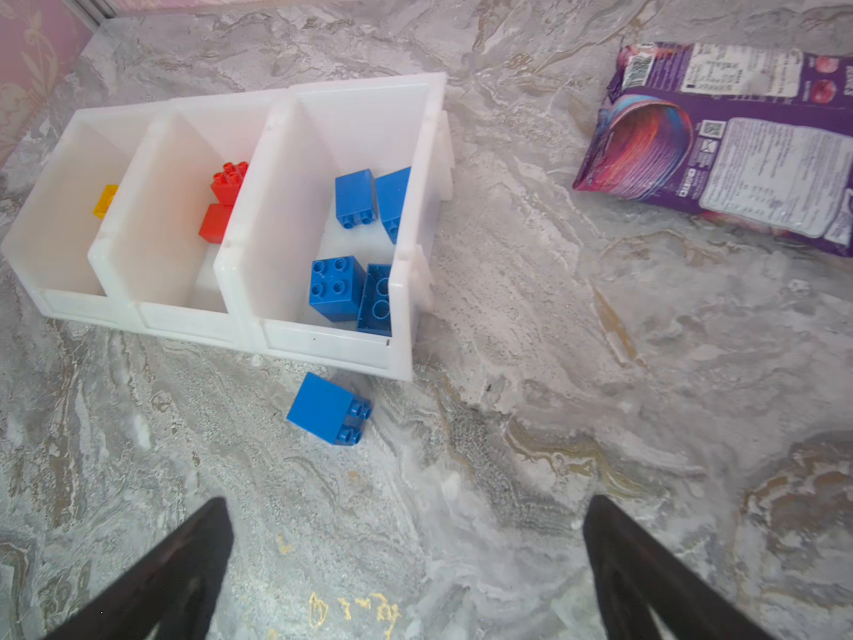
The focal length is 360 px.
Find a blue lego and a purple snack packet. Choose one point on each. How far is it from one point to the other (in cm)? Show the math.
Blue lego: at (328, 412), depth ≈ 22.8 cm
Purple snack packet: at (762, 138), depth ≈ 21.3 cm
Gap across the image ≈ 30.4 cm
Depth gap = 22.8 − 21.3 = 1.5 cm
Distance = √(gap across the image² + depth gap²) = √(30.4² + 1.5²) = 30.4 cm
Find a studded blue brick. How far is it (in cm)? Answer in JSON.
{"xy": [392, 183], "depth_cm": 26.9}
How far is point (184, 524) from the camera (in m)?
0.081
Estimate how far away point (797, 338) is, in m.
0.202
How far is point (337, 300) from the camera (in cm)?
24.0
